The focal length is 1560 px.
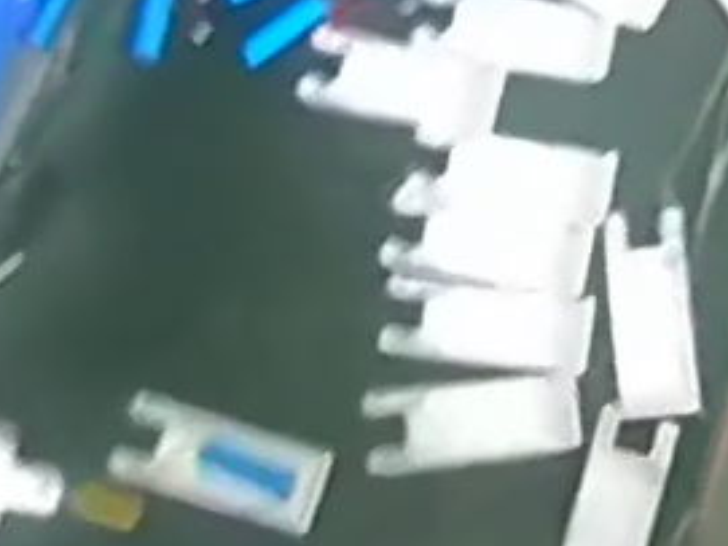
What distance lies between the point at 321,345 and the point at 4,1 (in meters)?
0.26

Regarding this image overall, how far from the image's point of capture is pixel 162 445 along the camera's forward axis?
2.673 ft

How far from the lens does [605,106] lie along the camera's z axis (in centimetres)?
83.0

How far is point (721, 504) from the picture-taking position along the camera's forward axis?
1.61m

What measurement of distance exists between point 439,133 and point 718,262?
16.5 cm

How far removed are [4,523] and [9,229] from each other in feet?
0.52

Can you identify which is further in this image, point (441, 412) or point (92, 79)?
point (92, 79)

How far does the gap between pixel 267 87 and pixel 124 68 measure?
0.08 meters

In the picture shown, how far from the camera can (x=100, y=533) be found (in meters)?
0.81

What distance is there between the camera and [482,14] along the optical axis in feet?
2.78

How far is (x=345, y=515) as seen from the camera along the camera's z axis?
82.4 cm

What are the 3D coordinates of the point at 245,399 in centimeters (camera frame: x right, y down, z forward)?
(-6.0, 6.5, 82.1)

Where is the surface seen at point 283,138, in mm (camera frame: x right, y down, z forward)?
(-43, -73, 853)

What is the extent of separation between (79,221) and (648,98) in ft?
1.03

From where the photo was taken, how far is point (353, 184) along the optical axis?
2.765 ft

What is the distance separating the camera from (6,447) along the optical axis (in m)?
0.82

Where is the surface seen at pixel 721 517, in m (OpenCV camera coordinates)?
(0.373, 0.256, 1.604)

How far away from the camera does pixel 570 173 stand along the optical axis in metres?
0.82

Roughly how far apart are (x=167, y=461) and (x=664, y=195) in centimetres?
29.2
